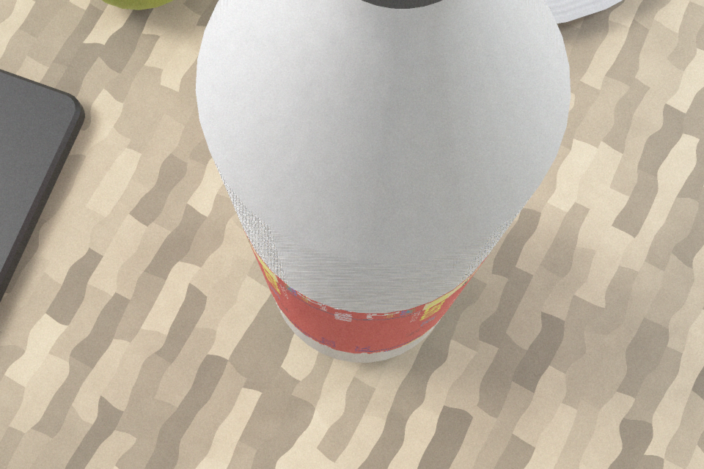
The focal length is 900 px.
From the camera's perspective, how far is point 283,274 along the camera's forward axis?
10.39 inches

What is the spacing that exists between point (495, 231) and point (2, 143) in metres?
0.309

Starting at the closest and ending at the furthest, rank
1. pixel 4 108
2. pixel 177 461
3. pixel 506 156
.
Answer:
pixel 506 156
pixel 177 461
pixel 4 108

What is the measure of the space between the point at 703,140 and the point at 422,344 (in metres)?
0.177

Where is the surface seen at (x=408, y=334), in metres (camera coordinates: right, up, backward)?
(0.022, -0.039, -0.350)

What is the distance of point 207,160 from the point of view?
45.1cm

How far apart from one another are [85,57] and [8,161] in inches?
2.68

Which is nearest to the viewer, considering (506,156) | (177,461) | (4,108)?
(506,156)

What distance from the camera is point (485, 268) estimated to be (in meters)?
0.439

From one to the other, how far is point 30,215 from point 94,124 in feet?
0.186

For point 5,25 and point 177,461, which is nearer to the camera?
point 177,461

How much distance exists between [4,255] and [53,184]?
0.042m

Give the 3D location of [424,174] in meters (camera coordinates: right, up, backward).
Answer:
(0.015, 0.012, -0.183)

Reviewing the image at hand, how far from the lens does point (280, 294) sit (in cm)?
32.1

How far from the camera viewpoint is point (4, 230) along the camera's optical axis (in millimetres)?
429

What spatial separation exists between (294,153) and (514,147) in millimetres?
47

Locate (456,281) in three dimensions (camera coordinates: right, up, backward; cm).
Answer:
(3.0, -1.4, -26.4)

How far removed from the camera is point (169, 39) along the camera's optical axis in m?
0.466

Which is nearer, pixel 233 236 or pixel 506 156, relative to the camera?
pixel 506 156

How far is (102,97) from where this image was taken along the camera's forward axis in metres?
0.458

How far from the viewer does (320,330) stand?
34.4 centimetres

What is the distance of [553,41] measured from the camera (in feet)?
0.662
